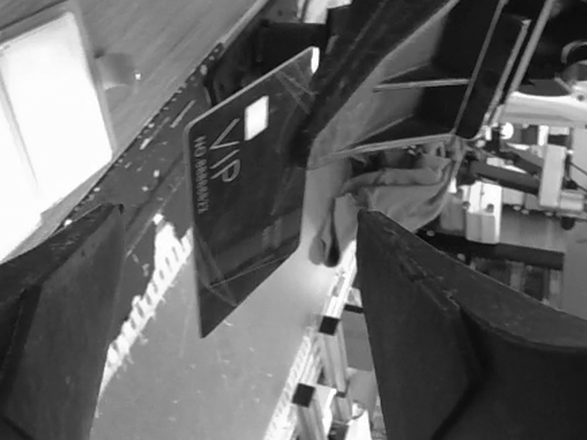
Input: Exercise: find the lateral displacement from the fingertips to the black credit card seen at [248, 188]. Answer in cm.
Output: Right 0.3 centimetres.
